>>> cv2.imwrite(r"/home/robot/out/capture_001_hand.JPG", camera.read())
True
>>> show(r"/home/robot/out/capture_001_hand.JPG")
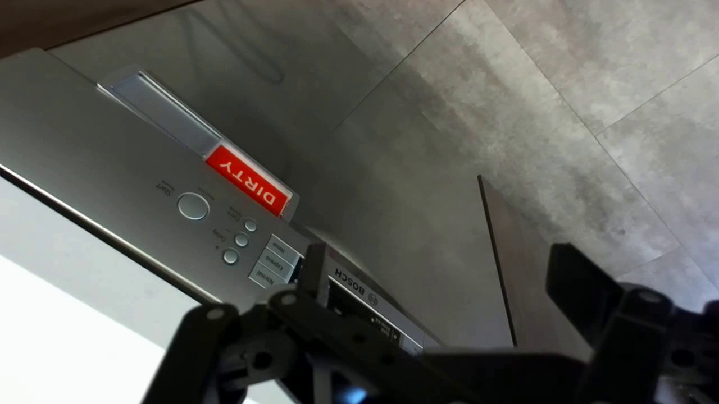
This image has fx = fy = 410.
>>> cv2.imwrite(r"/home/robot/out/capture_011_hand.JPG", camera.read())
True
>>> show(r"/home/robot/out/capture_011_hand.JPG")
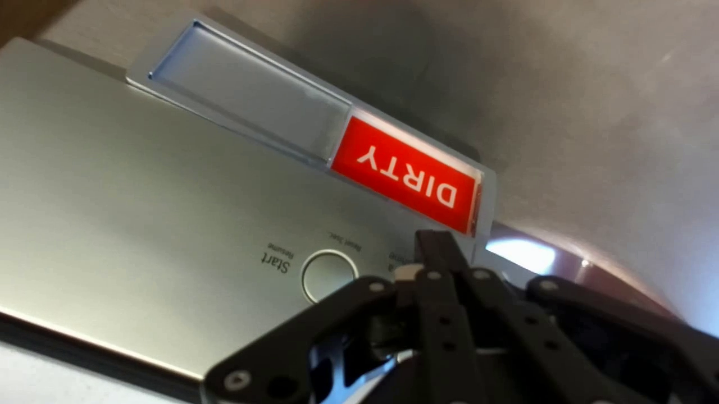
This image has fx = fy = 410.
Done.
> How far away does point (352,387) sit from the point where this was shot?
11.2 centimetres
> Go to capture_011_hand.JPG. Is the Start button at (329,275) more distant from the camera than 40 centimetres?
No
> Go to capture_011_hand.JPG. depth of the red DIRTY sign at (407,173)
20.6 centimetres
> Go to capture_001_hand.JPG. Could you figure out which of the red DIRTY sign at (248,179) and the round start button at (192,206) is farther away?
The red DIRTY sign
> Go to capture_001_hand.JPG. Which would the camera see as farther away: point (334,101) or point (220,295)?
Point (334,101)
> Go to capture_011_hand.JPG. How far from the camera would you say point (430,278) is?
12.6 centimetres
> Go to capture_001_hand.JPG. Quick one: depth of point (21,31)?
29.7 centimetres
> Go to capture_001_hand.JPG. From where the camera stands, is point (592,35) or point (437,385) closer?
Point (437,385)
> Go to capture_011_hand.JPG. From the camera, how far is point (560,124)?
28.5 centimetres
